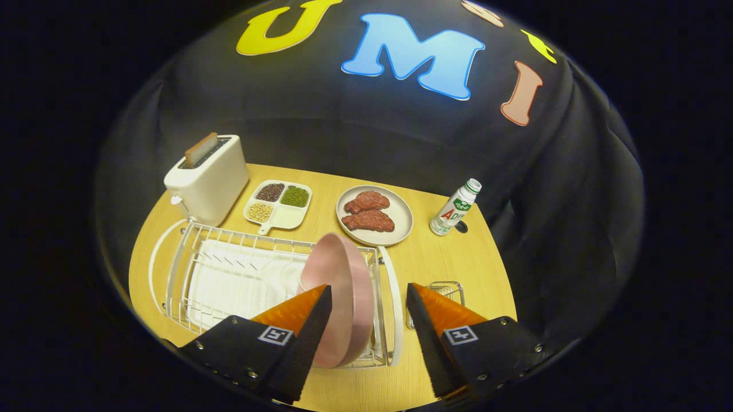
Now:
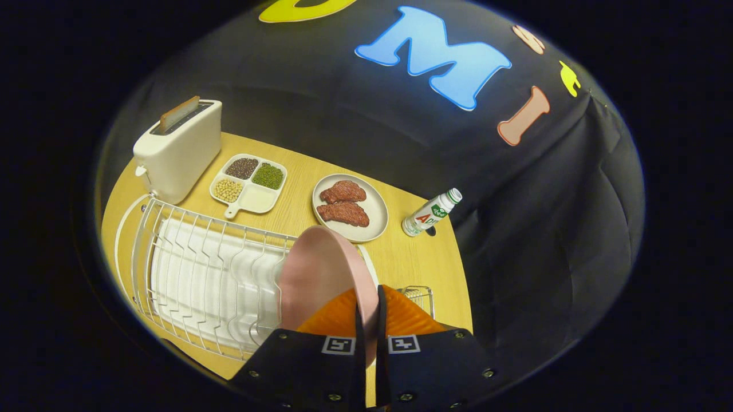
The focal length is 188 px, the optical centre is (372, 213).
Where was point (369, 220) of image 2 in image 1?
[394, 224]
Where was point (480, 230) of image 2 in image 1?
[518, 221]
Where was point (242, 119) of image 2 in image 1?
[261, 149]
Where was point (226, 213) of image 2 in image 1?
[259, 231]
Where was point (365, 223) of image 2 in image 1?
[390, 228]
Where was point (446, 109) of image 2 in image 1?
[444, 103]
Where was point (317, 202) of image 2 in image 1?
[342, 214]
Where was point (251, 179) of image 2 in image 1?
[279, 201]
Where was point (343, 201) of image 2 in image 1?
[367, 210]
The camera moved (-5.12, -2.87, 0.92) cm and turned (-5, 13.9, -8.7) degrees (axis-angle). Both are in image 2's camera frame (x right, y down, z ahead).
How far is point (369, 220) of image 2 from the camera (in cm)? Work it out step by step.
In image 1: (394, 224)
Lens distortion: small
With the camera's turn undone = (394, 224) rotated by (5, -13.9, 8.7) degrees = (348, 207)
Parallax in x = 348 - 369 = -21 px
Pixels from centre = 348 - 372 = -24 px
Depth = (focal length * move right - pixels from centre * move ahead) / parallax = (188 * (-5.12) - (-24) * 0.92) / (-21) = (-962.56 - (-22.08)) / (-21) = -940.48 / (-21) = 44.8 cm
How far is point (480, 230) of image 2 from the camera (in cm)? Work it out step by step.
In image 1: (518, 221)
Lens distortion: too large to triangulate
Estimated depth ~ 77.3 cm
